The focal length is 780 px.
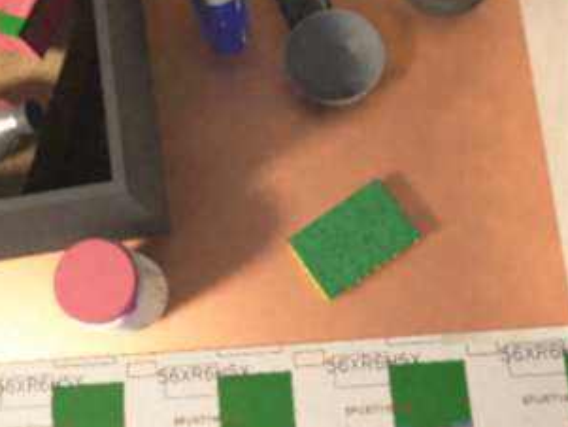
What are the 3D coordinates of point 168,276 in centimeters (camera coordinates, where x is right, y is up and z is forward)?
(-11.9, -6.5, 80.5)

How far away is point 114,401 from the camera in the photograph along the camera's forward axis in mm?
1523

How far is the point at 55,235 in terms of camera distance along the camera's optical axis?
720 mm

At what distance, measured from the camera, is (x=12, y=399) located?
1.527 metres

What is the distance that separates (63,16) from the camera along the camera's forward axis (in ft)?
2.458

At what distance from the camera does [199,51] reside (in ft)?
2.781

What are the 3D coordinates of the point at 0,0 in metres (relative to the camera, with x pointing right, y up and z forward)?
(-0.265, 0.198, 0.703)

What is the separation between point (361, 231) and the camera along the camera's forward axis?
2.571 feet

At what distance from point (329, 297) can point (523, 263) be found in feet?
0.650

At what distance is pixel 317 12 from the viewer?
81.1cm

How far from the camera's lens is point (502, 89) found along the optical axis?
0.832m

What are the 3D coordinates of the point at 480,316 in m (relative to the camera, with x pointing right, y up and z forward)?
(0.192, -0.100, 0.792)

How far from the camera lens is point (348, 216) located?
2.581ft
